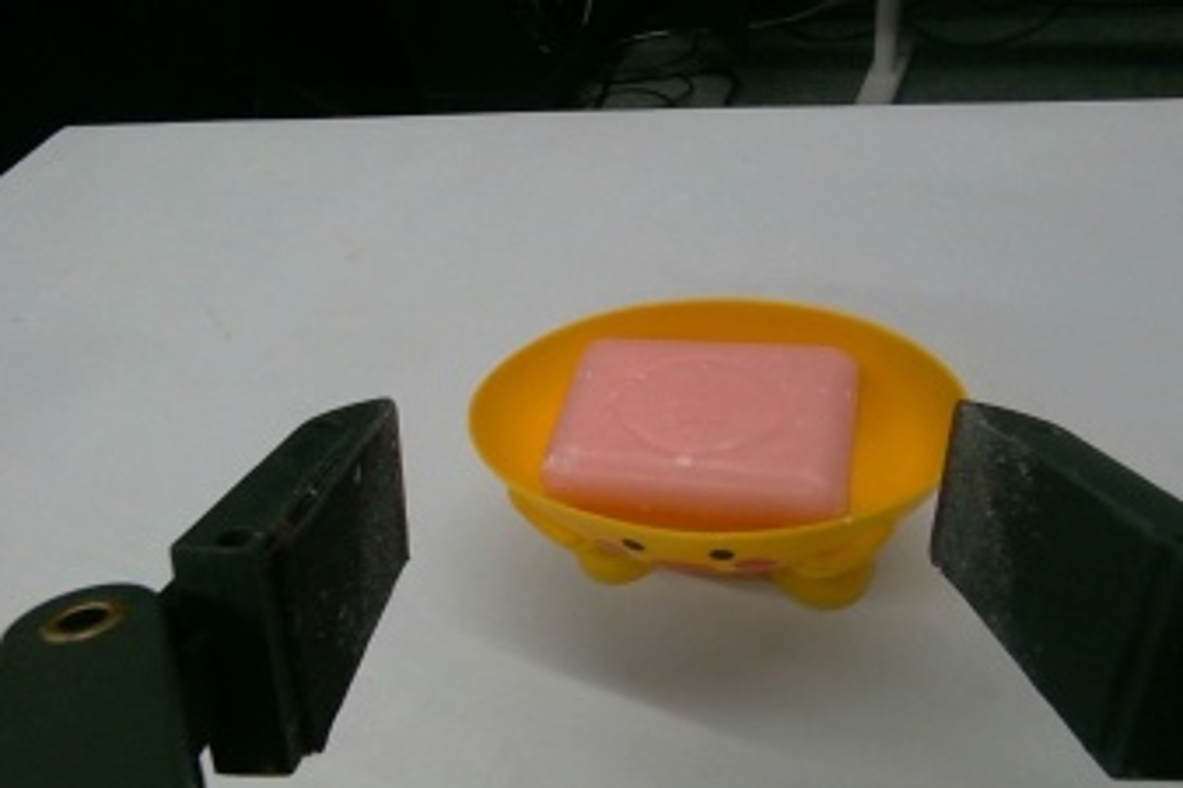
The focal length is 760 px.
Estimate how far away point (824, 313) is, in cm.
20.2
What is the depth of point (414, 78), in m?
1.37
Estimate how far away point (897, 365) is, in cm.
19.3
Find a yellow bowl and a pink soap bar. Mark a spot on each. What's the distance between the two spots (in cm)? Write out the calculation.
Yellow bowl: at (813, 555), depth ≈ 17.3 cm
Pink soap bar: at (705, 429), depth ≈ 18.7 cm
Gap in the image plane ≈ 3.7 cm
Depth gap = 18.7 - 17.3 = 1.4 cm
Straight-line distance = sqrt(gap in the image plane^2 + depth gap^2) = sqrt(3.7^2 + 1.4^2) = 4.0 cm
